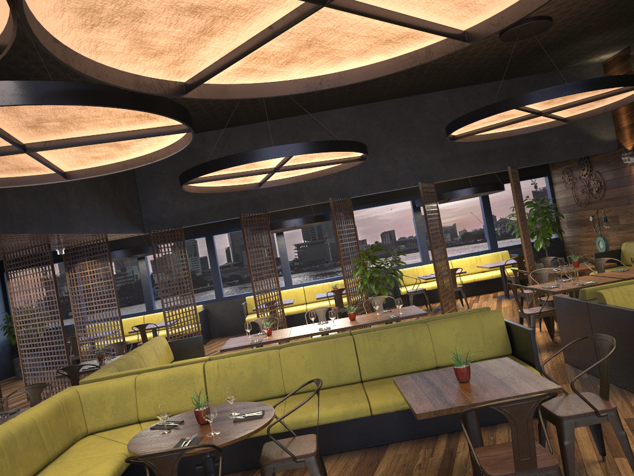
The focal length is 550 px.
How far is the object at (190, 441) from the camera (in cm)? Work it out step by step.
Edges: (176, 444), (202, 438)
Physical size ≈ 17.2 cm
Apparent size = √((202 − 176)² + (444 − 438)²) = 27 px
Distance = focal length × physical size ÷ apparent size = 550 × 17.2 ÷ 27 = 350.4 cm
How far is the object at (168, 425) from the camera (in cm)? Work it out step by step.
Edges: (150, 428), (183, 421)
Physical size ≈ 25.0 cm
Apparent size = √((183 − 150)² + (428 − 421)²) = 34 px
Distance = focal length × physical size ÷ apparent size = 550 × 25.0 ÷ 34 = 404.4 cm
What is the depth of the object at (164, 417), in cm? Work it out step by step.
Edges: (163, 402), (164, 434)
Physical size ≈ 22.3 cm
Apparent size = √((164 − 163)² + (434 − 402)²) = 32 px
Distance = focal length × physical size ÷ apparent size = 550 × 22.3 ÷ 32 = 383.3 cm
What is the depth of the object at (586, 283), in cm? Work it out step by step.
Edges: (577, 285), (597, 281)
Physical size ≈ 26.2 cm
Apparent size = √((597 − 577)² + (285 − 281)²) = 20 px
Distance = focal length × physical size ÷ apparent size = 550 × 26.2 ÷ 20 = 720.5 cm
